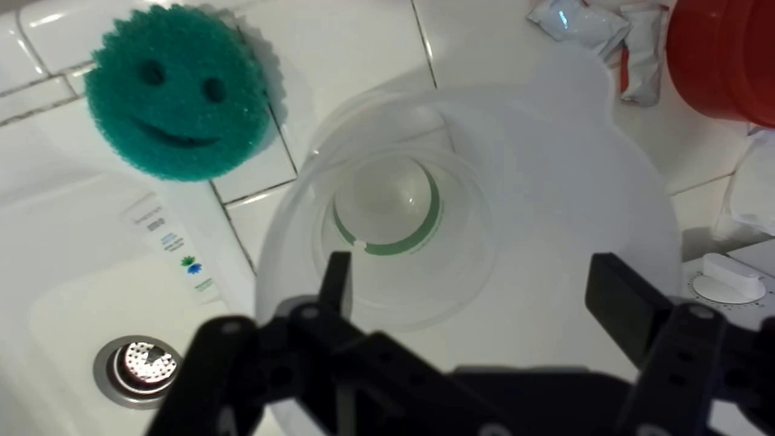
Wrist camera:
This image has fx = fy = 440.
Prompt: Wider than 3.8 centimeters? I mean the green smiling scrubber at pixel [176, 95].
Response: yes

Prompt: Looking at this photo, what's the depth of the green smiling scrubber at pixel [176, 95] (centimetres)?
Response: 25.1 centimeters

